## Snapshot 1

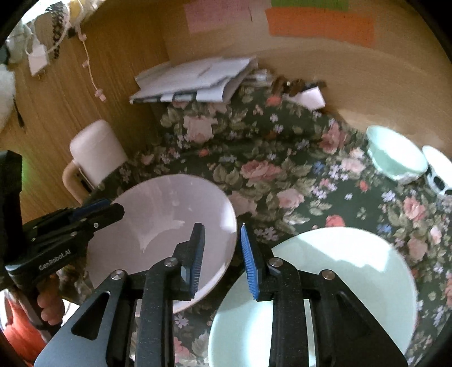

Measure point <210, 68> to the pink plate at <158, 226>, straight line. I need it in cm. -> 25.3 cm
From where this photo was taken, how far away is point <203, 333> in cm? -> 11.7 cm
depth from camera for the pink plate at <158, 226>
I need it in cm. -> 18.4 cm
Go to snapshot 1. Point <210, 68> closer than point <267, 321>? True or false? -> false
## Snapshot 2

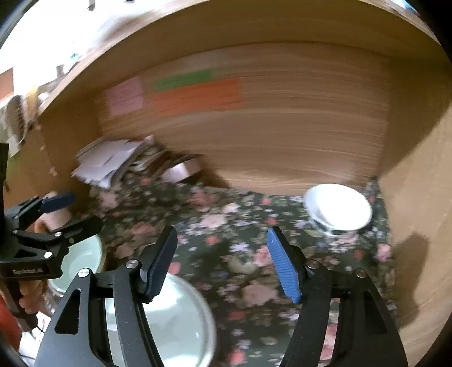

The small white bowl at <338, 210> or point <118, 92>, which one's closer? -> the small white bowl at <338, 210>
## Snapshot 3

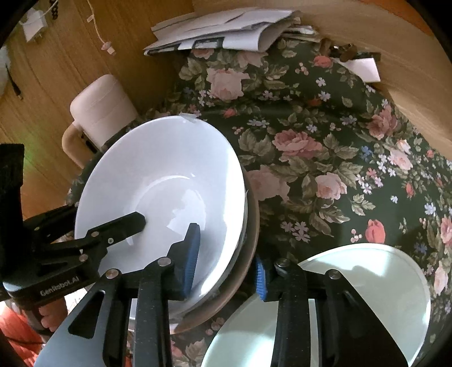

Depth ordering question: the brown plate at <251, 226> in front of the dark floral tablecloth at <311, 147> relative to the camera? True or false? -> true
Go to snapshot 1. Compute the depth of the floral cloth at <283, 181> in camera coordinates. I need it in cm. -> 23.7 cm
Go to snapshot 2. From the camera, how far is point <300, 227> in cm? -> 31.5 cm
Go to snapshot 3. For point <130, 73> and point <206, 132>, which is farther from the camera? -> point <130, 73>
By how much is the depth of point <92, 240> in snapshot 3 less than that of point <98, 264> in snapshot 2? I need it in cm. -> 12.2 cm
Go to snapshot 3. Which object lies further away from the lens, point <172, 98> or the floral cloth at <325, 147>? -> point <172, 98>
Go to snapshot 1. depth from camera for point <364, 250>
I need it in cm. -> 11.5 cm
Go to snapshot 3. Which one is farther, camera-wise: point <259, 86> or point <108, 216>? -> point <259, 86>
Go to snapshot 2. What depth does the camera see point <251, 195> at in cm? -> 40.6 cm
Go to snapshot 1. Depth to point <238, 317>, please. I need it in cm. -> 10.8 cm
